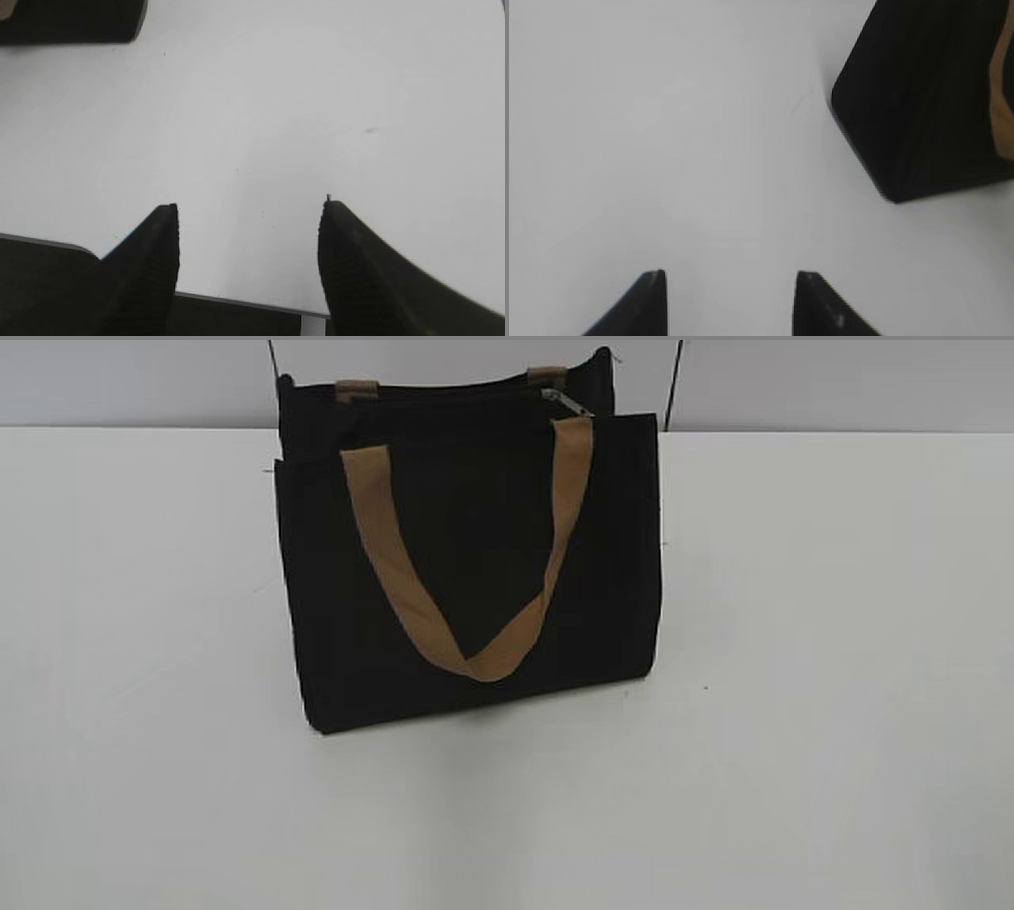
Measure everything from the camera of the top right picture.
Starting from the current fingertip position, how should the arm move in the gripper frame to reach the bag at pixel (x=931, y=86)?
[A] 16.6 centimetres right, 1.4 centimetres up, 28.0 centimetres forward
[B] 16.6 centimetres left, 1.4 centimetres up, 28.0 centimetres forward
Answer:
[A]
